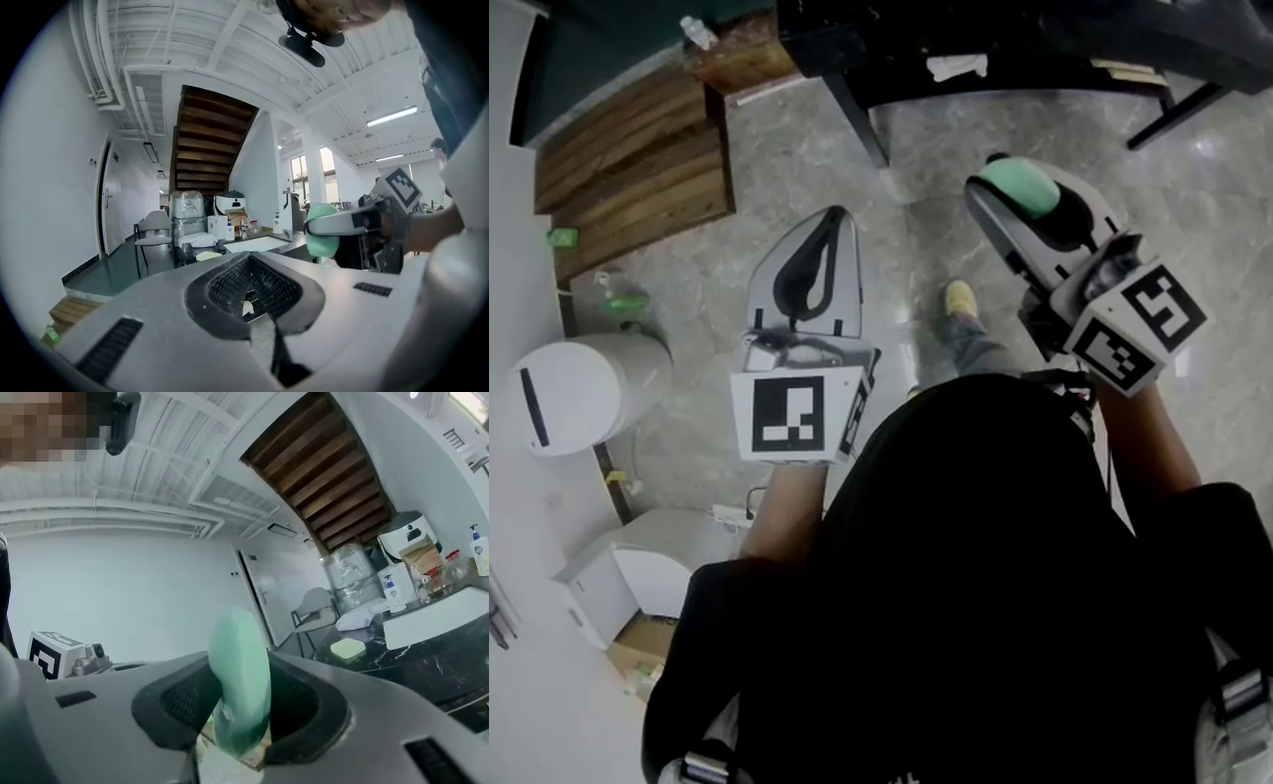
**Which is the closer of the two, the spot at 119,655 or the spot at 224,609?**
spot at 119,655

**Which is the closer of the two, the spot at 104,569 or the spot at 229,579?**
spot at 104,569

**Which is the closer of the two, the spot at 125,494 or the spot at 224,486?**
spot at 125,494

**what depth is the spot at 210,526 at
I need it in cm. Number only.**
222

